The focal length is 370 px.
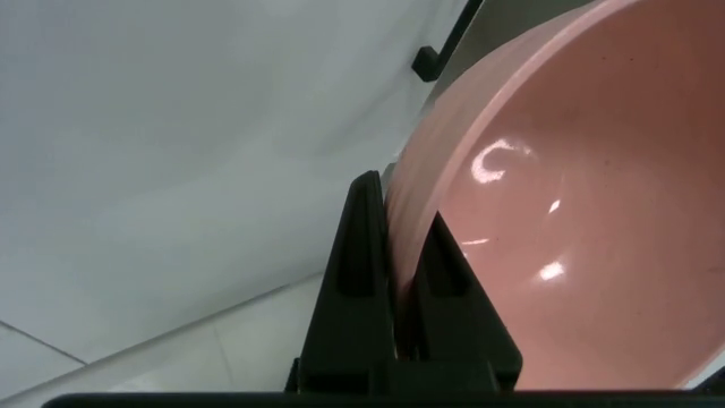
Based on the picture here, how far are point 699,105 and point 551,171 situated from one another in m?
0.05

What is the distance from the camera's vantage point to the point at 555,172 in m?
0.16

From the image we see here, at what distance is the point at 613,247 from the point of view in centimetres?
16.9

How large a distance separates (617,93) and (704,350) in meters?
0.11

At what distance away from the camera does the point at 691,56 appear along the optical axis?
11.9cm

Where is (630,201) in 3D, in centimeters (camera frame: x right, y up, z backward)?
(11.7, 0.5, -16.2)

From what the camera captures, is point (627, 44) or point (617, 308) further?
point (617, 308)

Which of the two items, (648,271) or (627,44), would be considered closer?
(627,44)

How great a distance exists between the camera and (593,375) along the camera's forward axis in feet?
0.54

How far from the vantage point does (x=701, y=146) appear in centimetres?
14.0

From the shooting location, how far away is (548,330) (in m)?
0.17

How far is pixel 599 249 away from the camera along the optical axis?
0.561ft

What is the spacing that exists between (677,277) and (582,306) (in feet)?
0.13

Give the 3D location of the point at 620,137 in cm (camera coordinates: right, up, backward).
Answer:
(10.5, 3.0, -15.0)

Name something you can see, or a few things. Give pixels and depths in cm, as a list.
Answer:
- pink bowl [568,227]: 17.1 cm

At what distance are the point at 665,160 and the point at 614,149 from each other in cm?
1.9

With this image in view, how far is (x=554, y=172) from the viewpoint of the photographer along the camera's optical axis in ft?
0.53
